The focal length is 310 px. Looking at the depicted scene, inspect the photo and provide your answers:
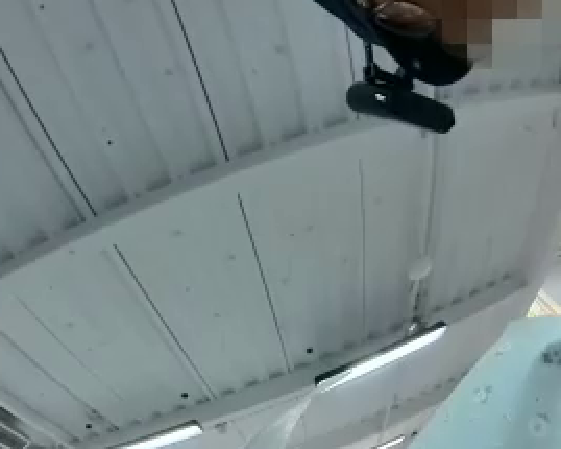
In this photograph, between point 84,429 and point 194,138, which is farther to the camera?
point 84,429

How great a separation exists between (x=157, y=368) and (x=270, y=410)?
1459 mm

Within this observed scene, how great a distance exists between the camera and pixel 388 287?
2513 millimetres

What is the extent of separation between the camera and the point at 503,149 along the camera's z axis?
2261 mm

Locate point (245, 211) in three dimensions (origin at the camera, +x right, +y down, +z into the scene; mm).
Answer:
(-196, -73, 1786)

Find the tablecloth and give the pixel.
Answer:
[549,412]

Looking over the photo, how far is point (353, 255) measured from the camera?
2.220 meters

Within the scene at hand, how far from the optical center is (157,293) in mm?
1809

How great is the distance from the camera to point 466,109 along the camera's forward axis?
5.810 feet

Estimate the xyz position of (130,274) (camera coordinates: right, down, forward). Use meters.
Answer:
(-0.872, 0.264, 1.689)

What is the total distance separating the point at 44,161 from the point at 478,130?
8.476 ft

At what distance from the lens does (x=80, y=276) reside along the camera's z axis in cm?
157.4

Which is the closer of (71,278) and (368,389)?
(71,278)

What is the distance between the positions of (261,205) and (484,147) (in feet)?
5.520

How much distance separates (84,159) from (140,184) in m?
0.296

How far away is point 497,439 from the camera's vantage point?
0.863 feet

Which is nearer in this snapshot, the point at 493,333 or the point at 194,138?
the point at 194,138

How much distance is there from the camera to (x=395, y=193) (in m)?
2.092
